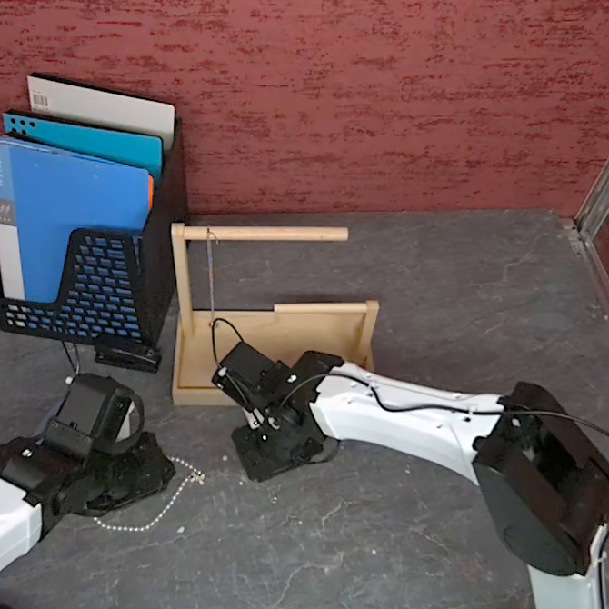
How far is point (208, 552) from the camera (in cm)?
85.4
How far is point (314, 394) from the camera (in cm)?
63.9
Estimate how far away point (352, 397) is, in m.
0.617
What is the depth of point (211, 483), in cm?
91.5
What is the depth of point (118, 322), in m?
0.995
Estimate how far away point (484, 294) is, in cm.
113.1
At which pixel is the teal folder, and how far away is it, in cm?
(125, 149), 93.1 cm
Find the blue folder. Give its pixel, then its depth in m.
(40, 195), 0.902 m
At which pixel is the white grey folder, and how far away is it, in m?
(75, 103), 1.001 m
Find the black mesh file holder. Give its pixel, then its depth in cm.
(121, 294), 94.2 cm
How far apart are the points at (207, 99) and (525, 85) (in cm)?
50.8
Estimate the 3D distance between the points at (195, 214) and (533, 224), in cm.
63.7
